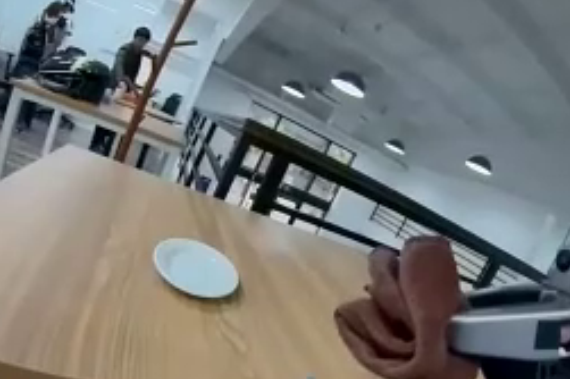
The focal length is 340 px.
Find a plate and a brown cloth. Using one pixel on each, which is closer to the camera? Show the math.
Plate: at (191, 264), depth ≈ 49.1 cm
Brown cloth: at (394, 330), depth ≈ 18.7 cm
Compare the depths: 18.7 < 49.1
Answer: brown cloth
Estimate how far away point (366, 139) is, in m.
5.773
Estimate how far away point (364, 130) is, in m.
5.655
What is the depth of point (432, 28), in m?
3.774
